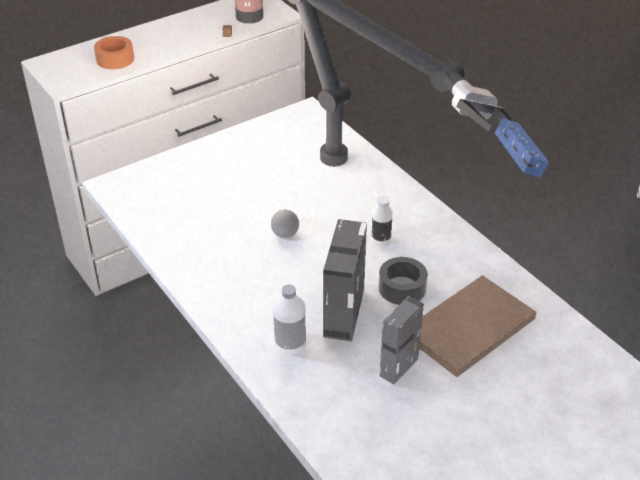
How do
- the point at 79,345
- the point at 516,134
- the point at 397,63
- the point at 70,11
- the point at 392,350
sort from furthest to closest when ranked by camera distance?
the point at 70,11, the point at 397,63, the point at 79,345, the point at 516,134, the point at 392,350

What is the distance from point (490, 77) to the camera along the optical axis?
13.858ft

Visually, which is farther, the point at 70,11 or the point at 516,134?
the point at 70,11

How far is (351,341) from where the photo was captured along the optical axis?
6.880 feet

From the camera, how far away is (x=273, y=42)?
118.95 inches

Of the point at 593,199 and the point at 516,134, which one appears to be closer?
the point at 516,134

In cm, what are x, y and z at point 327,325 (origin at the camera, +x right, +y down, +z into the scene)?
(1.6, 18.4, 207.9)

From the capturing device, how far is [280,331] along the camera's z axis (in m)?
2.03

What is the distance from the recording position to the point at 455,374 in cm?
201.9

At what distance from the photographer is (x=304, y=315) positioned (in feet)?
6.64

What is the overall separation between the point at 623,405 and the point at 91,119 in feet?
5.47

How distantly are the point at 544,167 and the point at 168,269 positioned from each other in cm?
89.2

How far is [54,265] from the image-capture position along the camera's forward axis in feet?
10.87

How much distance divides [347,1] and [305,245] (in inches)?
106.27

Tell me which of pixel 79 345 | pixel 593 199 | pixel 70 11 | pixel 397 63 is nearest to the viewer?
pixel 79 345

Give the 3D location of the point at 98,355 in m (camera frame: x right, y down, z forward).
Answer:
(-0.689, 0.359, 3.002)

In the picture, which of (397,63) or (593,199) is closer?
(593,199)

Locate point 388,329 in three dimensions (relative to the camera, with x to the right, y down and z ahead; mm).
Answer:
(136, 178, 1916)

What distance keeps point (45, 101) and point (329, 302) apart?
1223mm

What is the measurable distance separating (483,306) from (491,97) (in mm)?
497

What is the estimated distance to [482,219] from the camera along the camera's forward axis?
3497mm

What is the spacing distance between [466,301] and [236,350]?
0.52 m

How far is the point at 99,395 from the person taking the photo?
9.455ft
